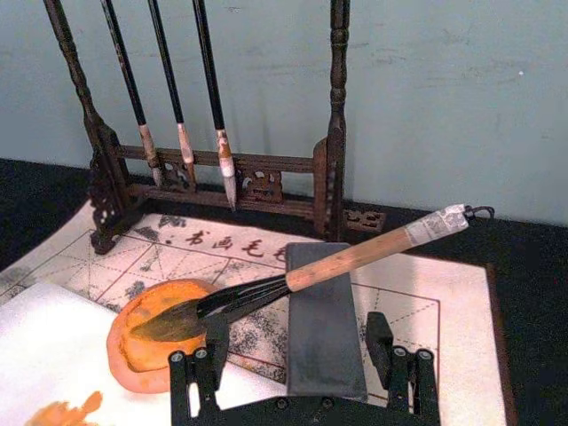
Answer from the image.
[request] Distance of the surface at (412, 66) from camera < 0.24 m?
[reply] no
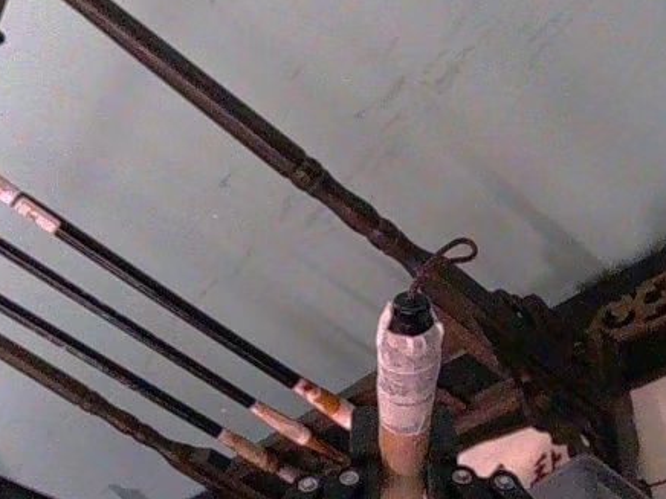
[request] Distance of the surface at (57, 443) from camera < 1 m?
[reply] yes
